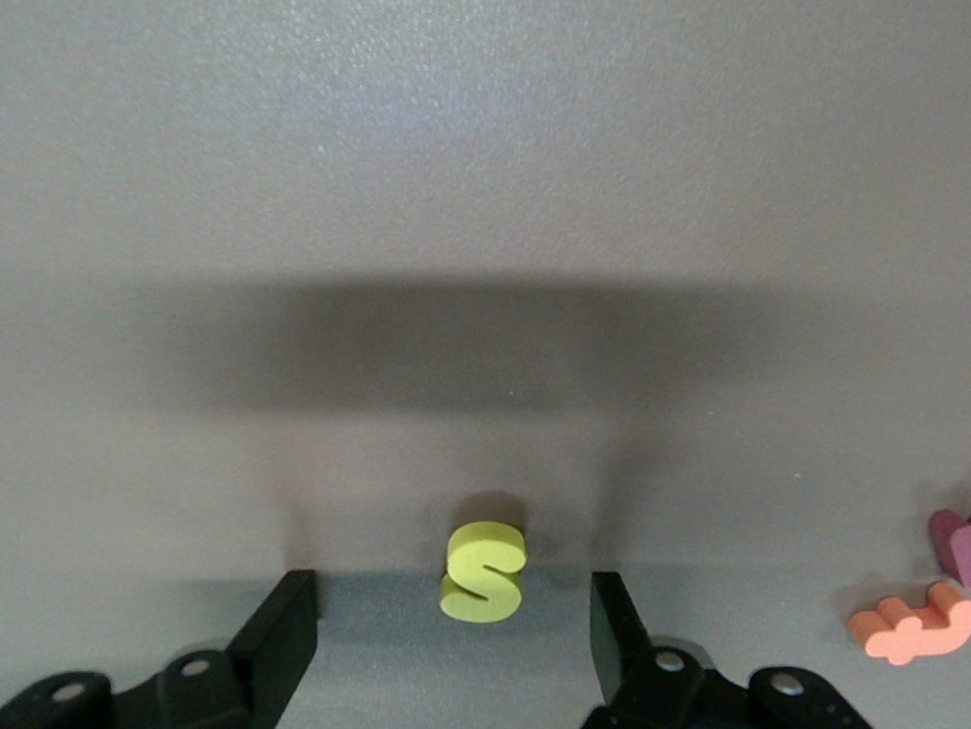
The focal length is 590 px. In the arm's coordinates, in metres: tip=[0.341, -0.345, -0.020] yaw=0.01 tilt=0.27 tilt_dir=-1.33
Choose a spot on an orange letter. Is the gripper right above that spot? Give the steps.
Orange letter: at (914, 623)
Where the gripper would land: (453, 593)
Offset right in the image ~ 0.123 m
Offset up in the image ~ -0.005 m
Image right, in the arm's axes = (cos(yaw), sin(yaw)) = (cos(0.01), sin(0.01)) = (1.000, 0.010)
Image up, in the arm's axes = (-sin(yaw), cos(yaw)) = (-0.010, 1.000)
Move = offset right * image right + offset up * image up = 0.123 * (1.000, 0.010) + (-0.005) * (-0.010, 1.000) = (0.123, -0.004) m
Target = tip + move = (0.341, -0.345) + (0.123, -0.004) = (0.464, -0.349) m
Distance to move = sqrt(0.123**2 + (-0.004)**2) = 0.123 m
Lined up (within 0.02 m)? 0.123 >= 0.02, so no
